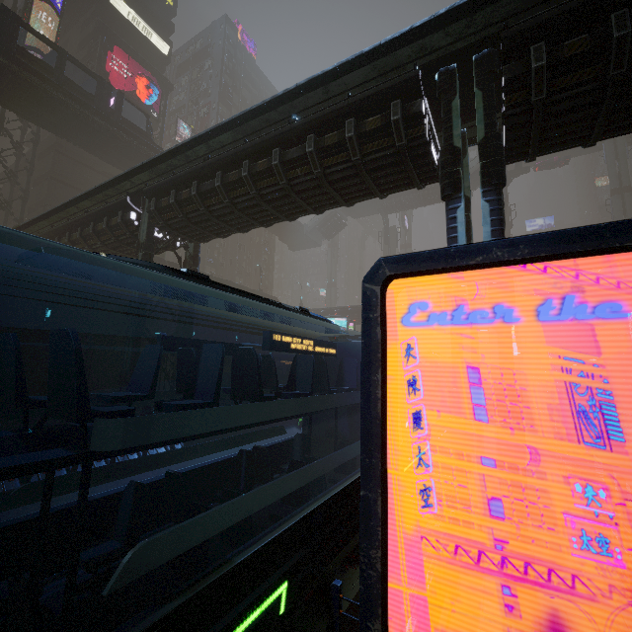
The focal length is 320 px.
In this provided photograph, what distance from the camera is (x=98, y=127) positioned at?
2620cm

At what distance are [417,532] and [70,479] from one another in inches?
304

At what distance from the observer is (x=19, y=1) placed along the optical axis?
66.9m

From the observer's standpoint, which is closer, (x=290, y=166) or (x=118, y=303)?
(x=290, y=166)

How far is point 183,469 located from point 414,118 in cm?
987

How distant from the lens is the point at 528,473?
43.2 ft

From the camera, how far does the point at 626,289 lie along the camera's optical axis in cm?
2791

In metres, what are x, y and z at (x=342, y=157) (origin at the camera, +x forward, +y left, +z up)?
(9.59, -0.79, 4.81)

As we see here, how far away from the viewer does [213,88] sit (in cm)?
5119

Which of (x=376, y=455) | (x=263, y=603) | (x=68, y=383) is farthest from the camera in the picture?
(x=263, y=603)

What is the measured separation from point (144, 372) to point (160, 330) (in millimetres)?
27426

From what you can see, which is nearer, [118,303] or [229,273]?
[118,303]

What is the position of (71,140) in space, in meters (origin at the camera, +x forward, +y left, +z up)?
(27.86, 21.55, 15.45)

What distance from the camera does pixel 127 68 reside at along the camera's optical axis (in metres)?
36.9

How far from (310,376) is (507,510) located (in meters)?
4.89

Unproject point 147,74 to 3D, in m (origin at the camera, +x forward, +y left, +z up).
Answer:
(39.00, 20.78, 29.80)

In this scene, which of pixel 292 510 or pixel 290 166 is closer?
pixel 292 510

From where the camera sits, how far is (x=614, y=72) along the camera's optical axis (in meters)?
6.51

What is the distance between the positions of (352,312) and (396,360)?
3885 cm

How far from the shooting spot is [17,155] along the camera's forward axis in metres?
32.8

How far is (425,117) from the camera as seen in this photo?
866cm

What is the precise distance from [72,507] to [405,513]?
6.31 m

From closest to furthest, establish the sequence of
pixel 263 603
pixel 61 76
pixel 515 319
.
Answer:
pixel 263 603
pixel 61 76
pixel 515 319
